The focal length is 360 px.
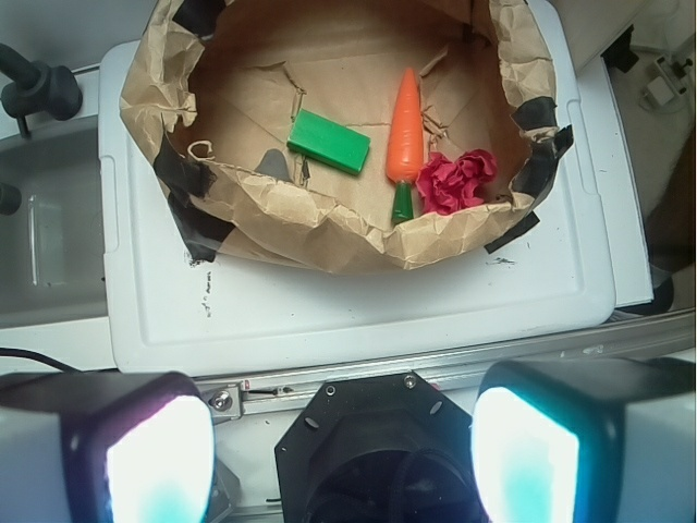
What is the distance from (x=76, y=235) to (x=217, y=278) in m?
0.133

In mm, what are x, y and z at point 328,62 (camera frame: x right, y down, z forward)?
(-2, -174, 300)

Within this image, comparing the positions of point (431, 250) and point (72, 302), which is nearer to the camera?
point (431, 250)

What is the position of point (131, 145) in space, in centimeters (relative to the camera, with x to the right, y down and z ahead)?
(-17.1, -10.3, 29.8)

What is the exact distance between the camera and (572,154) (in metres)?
0.297

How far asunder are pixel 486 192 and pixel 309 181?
0.447 feet

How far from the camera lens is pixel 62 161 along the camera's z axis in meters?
0.303

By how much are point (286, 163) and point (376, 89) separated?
0.324 ft

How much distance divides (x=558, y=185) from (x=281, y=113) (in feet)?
0.794

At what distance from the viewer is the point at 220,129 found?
0.297 metres

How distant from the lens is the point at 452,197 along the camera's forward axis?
253 mm

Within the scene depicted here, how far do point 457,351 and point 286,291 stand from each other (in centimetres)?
14.6

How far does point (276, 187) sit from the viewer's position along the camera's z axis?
0.181m

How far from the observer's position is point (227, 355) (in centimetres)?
28.6

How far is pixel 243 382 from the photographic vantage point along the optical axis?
284mm

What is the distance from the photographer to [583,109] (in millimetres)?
300

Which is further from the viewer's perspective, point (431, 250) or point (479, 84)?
point (479, 84)

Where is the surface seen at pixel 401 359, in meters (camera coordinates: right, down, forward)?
(0.056, 0.074, 0.287)

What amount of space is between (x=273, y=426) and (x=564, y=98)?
37.1cm

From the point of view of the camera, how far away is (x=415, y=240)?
0.191m

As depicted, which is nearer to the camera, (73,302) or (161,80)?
(161,80)
